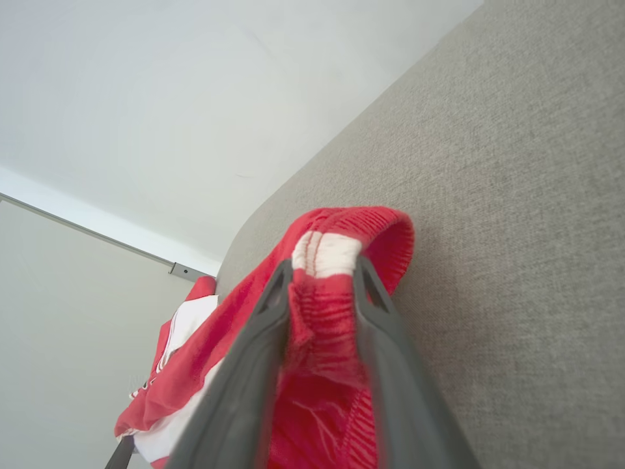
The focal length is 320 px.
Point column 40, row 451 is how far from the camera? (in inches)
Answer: 33.0in.
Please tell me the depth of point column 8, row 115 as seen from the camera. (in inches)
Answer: 31.9in.
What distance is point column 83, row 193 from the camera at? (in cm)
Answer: 103.9cm.
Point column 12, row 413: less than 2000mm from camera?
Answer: Yes.
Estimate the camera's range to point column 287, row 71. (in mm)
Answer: 543mm.
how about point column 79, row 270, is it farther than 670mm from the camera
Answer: Yes.
